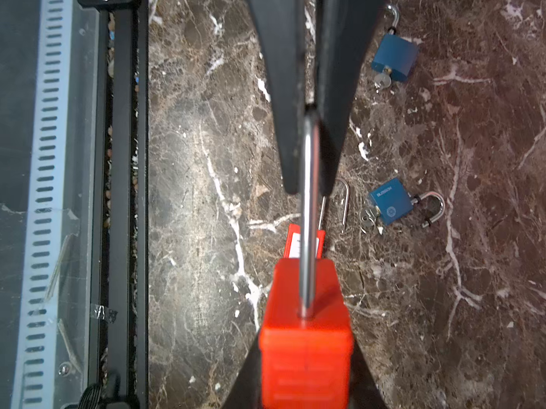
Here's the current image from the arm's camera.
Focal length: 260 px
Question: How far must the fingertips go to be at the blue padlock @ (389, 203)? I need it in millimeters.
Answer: That's about 210 mm.

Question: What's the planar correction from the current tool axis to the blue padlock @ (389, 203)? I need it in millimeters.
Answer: It's 98 mm right and 53 mm down in the gripper's frame.

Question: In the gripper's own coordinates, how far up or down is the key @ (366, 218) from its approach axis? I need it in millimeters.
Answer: The up/down offset of the key @ (366, 218) from the tool axis, in the gripper frame, is 69 mm down.

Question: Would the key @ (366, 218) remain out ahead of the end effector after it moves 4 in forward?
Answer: Yes.

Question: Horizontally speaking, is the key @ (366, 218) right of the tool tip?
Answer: Yes.

